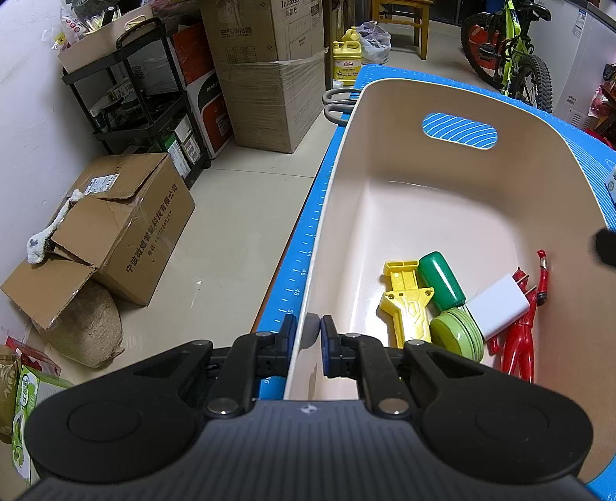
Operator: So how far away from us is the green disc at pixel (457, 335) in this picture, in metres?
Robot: about 0.183 metres
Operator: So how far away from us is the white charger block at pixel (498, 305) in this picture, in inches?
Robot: about 7.5 inches
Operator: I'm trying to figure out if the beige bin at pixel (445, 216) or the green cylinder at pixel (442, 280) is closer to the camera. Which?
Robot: the green cylinder
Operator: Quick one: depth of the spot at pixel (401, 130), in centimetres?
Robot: about 26.1 centimetres
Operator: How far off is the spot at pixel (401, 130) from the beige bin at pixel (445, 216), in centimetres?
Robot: about 10.1 centimetres
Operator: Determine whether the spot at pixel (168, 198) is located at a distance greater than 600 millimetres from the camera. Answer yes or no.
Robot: yes
